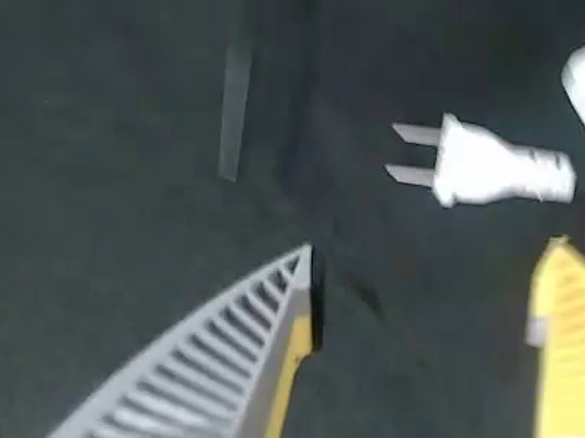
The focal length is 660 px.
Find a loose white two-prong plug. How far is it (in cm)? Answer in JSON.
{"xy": [495, 166], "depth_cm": 20.1}
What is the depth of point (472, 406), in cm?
19.7
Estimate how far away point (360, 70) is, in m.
0.214
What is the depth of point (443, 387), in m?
0.199
